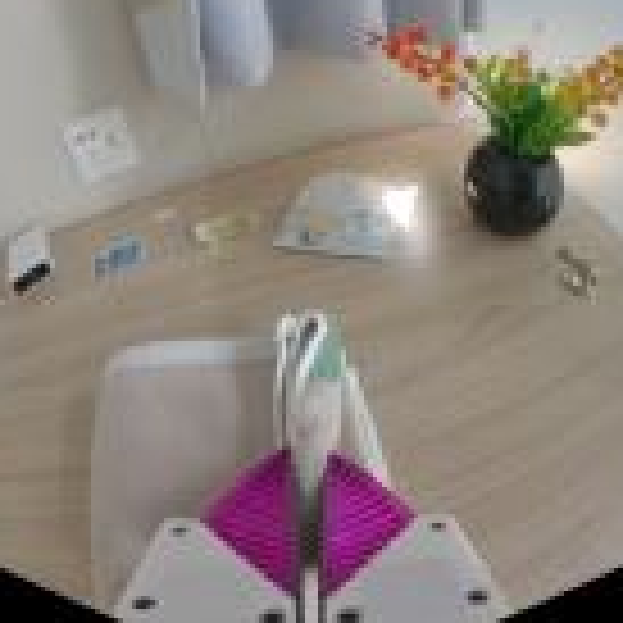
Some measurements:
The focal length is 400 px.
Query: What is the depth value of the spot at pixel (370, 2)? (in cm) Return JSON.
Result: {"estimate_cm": 26.3}
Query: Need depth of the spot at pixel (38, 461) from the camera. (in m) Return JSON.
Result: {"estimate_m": 0.235}
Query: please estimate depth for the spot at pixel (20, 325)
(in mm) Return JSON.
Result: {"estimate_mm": 342}
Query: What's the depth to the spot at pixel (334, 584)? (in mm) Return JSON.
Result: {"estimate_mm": 76}
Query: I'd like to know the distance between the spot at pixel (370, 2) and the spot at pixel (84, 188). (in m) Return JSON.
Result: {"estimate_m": 0.393}
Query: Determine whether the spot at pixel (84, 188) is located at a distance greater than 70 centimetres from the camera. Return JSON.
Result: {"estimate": false}
